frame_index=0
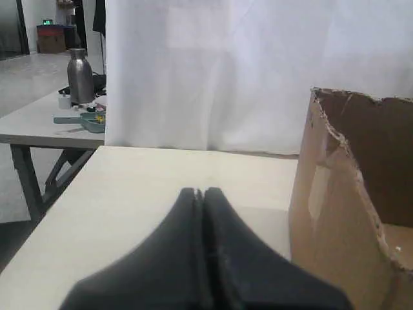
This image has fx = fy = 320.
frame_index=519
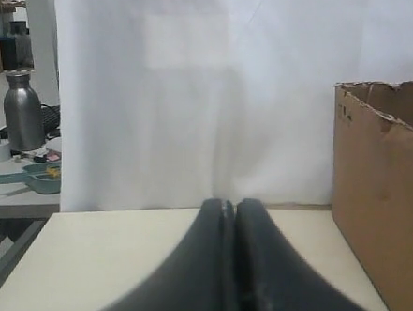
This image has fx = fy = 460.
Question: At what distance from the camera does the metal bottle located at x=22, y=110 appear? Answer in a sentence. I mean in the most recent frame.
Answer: The range from the camera to the metal bottle located at x=22, y=110 is 112.5 cm.

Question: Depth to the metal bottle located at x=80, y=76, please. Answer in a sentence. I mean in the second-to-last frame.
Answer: Relative to the camera, the metal bottle located at x=80, y=76 sits at a depth of 109.5 cm.

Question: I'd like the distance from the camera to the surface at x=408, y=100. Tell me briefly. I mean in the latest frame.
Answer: The depth of the surface at x=408, y=100 is 65.0 cm.

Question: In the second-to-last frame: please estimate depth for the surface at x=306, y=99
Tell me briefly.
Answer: The depth of the surface at x=306, y=99 is 69.0 cm.

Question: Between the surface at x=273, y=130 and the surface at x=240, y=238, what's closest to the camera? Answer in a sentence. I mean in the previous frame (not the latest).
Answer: Depth-wise, of the surface at x=273, y=130 and the surface at x=240, y=238, the nearer is the surface at x=240, y=238.

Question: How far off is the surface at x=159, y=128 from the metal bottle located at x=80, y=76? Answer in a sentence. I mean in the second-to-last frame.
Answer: The 3D distance between the metal bottle located at x=80, y=76 and the surface at x=159, y=128 comes to 52.4 cm.

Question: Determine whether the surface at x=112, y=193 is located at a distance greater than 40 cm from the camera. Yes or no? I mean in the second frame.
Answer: yes

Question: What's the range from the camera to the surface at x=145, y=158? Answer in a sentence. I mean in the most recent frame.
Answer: The distance from the camera to the surface at x=145, y=158 is 73.2 cm.

